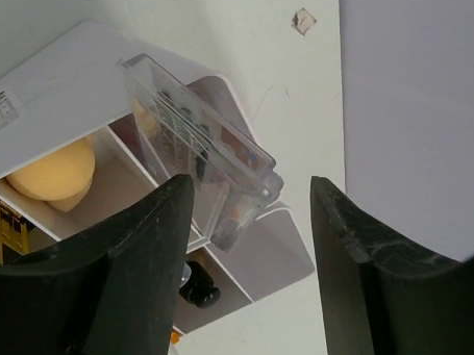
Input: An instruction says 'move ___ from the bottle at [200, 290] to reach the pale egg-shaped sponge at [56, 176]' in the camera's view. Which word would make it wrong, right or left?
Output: right
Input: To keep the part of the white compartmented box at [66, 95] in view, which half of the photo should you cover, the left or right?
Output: right
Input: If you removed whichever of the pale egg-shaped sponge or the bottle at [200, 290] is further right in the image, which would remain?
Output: the pale egg-shaped sponge
